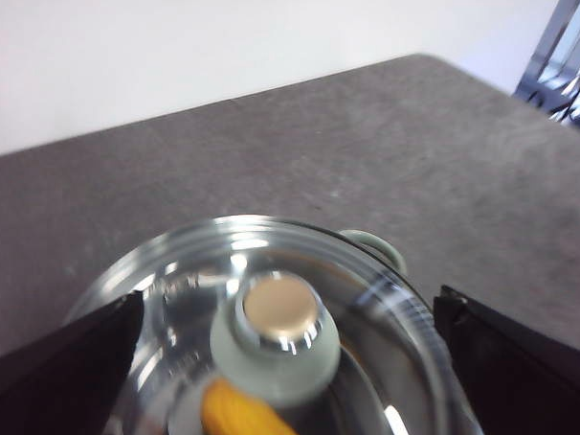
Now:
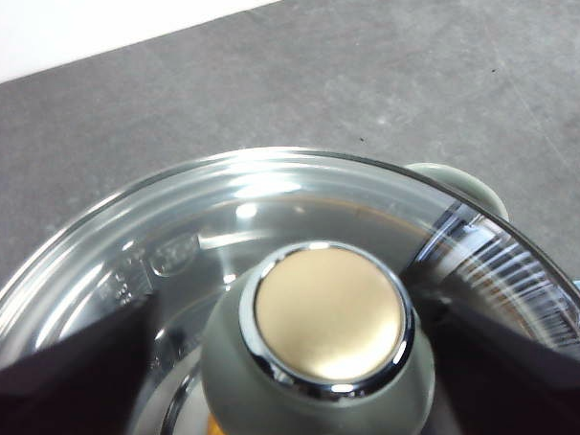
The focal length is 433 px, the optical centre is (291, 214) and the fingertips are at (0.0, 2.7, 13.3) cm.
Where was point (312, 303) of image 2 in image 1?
[274, 304]
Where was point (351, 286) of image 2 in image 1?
[293, 296]
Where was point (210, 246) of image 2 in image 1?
[207, 281]
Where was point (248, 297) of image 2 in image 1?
[240, 300]
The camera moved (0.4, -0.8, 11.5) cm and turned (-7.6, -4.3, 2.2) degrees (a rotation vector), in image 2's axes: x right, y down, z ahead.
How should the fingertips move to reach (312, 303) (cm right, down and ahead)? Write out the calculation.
Same point in image 1: (274, 304)
Lens distortion: small
Corrected for the turn = (274, 304) rotated by (7.6, 4.3, -2.2) degrees = (309, 245)
Disparity in y = 245 - 303 = -58 px
Pixels from centre = 245 - 214 = 31 px
Depth = (focal length * move down - pixels from centre * move ahead) / disparity = (433 * (-0.8) - 31 * 11.5) / (-58) = (-346.4 - 356.5) / (-58) = -702.9 / (-58) = 12.1 cm
Right of the camera = (x - centre x) * depth / focal length = (312 - 291) * 12.1 / 433 = 0.6 cm
Down from the camera = (y - centre y) * depth / focal length = (303 - 214) * 12.1 / 433 = 2.5 cm
Offset = (right, down, depth) - fingertips = (0.6, 2.5, 12.1) - (0.0, 2.7, 13.3) = (0.6, -0.2, -1.2) cm
Between the fingers? yes
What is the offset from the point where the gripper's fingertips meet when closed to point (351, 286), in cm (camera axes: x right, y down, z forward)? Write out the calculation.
Same point in image 1: (293, 296)
Lens distortion: small
Corrected for the turn = (293, 296) rotated by (7.6, 4.3, -2.2) degrees = (327, 237)
Disparity in y = 237 - 286 = -49 px
Pixels from centre = 237 - 214 = 23 px
Depth = (focal length * move down - pixels from centre * move ahead) / disparity = (433 * (-0.8) - 23 * 11.5) / (-49) = (-346.4 - 264.5) / (-49) = -610.9 / (-49) = 12.5 cm
Right of the camera = (x - centre x) * depth / focal length = (351 - 291) * 12.5 / 433 = 1.7 cm
Down from the camera = (y - centre y) * depth / focal length = (286 - 214) * 12.5 / 433 = 2.1 cm
Offset = (right, down, depth) - fingertips = (1.7, 2.1, 12.5) - (0.0, 2.7, 13.3) = (1.7, -0.6, -0.8) cm
Between the fingers? yes
